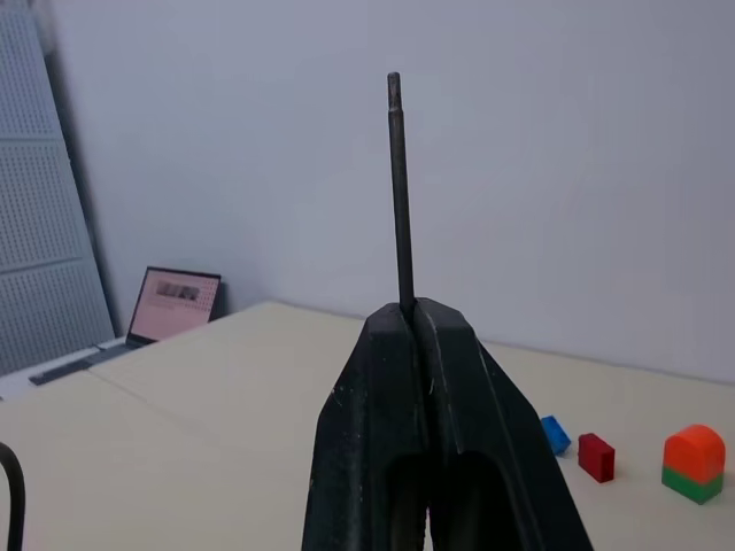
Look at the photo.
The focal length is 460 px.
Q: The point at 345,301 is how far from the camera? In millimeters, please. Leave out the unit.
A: 839
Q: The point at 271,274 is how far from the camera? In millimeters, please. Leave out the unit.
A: 932
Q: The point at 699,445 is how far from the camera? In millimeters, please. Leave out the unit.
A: 362
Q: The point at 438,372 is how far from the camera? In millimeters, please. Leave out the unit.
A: 71
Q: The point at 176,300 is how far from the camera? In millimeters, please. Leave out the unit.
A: 1084
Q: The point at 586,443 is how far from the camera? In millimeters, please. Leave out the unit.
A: 410
